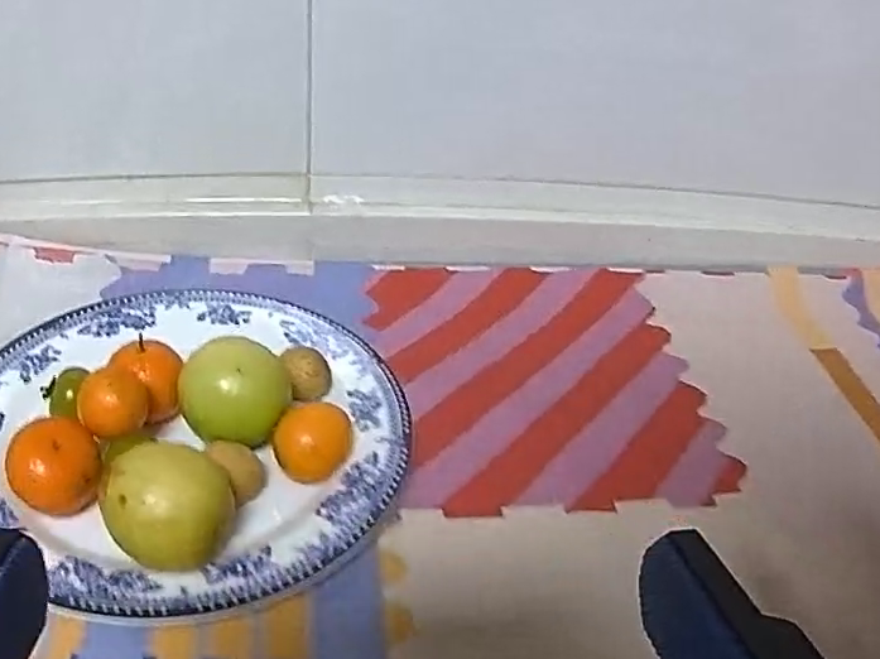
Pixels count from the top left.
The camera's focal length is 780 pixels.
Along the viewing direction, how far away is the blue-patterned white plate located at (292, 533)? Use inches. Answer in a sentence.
From the lens, the blue-patterned white plate located at (292, 533) is about 11.7in away.
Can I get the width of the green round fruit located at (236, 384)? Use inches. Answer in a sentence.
The width across the green round fruit located at (236, 384) works out to 1.9in.
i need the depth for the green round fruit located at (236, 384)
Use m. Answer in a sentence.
From the viewpoint of this photo, the green round fruit located at (236, 384) is 0.323m away.
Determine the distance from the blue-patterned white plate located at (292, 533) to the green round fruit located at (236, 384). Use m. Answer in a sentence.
The distance of the blue-patterned white plate located at (292, 533) from the green round fruit located at (236, 384) is about 0.067m.
